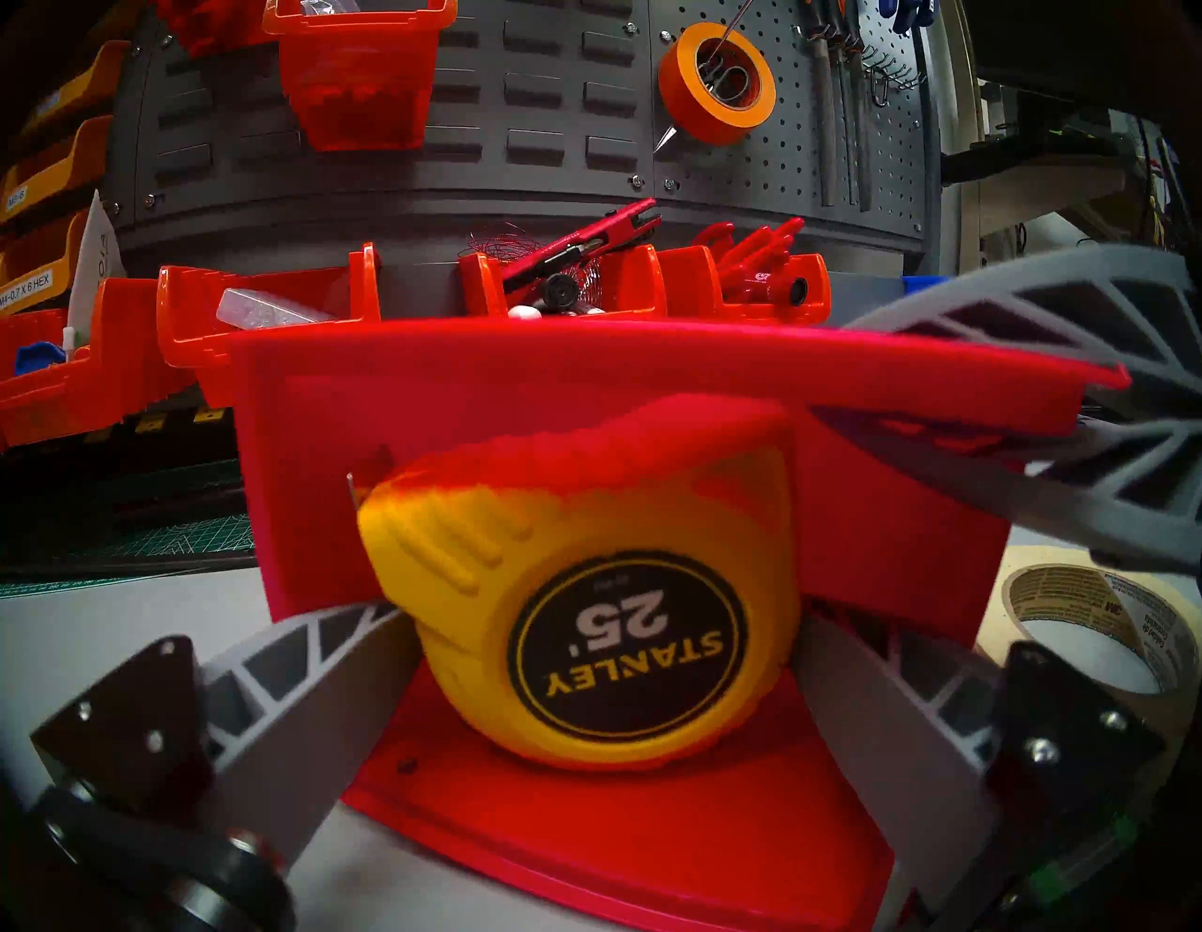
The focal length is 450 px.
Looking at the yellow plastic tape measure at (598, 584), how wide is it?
The yellow plastic tape measure at (598, 584) measures 2.7 inches across.
